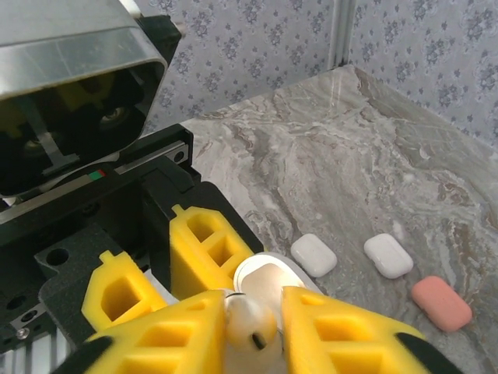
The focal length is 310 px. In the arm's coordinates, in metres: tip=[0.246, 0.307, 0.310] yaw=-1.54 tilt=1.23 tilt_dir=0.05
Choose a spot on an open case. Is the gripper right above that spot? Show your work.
Open case: at (267, 280)
Going straight down, the gripper lands at: (253, 302)
Gap right in the picture ≈ 0.004 m
Gap up in the picture ≈ 0.008 m
Picture right, in the arm's axes = (cos(yaw), sin(yaw)) = (cos(-1.54), sin(-1.54)) = (0.031, -1.000)
Picture up, in the arm's axes = (-sin(yaw), cos(yaw)) = (1.000, 0.031)
Move = gap right * picture right + gap up * picture up = 0.004 * (0.031, -1.000) + 0.008 * (1.000, 0.031) = (0.008, -0.004) m
Target = tip + move = (0.246, 0.307) + (0.008, -0.004) = (0.254, 0.303) m
Distance to move = sqrt(0.008^2 + (-0.004)^2) = 0.009 m
Lined up (within 0.02 m)? 0.009 < 0.02, so yes
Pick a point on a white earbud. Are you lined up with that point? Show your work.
White earbud: at (247, 318)
Going straight down, the gripper lands at: (253, 302)
Gap right in the picture ≈ -0.001 m
Gap up in the picture ≈ -0.008 m
Picture right, in the arm's axes = (cos(yaw), sin(yaw)) = (cos(-1.54), sin(-1.54)) = (0.031, -1.000)
Picture up, in the arm's axes = (-sin(yaw), cos(yaw)) = (1.000, 0.031)
Move = gap right * picture right + gap up * picture up = -0.001 * (0.031, -1.000) + (-0.008) * (1.000, 0.031) = (-0.008, 0.001) m
Target = tip + move = (0.246, 0.307) + (-0.008, 0.001) = (0.238, 0.308) m
Distance to move = sqrt((-0.008)^2 + 0.001^2) = 0.008 m
Lined up (within 0.02 m)? 0.008 < 0.02, so yes
